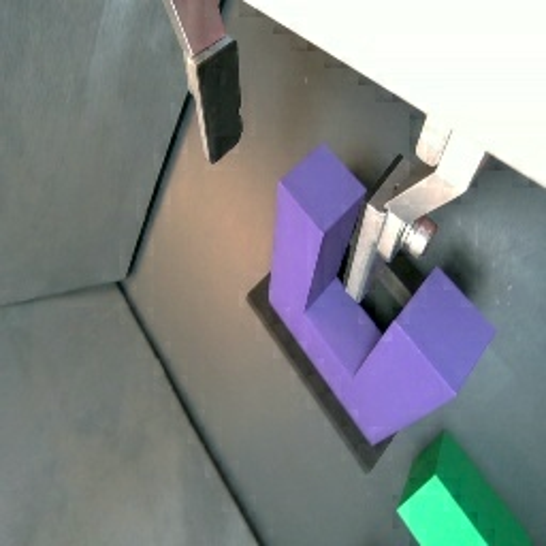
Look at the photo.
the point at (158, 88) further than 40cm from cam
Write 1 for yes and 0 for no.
0
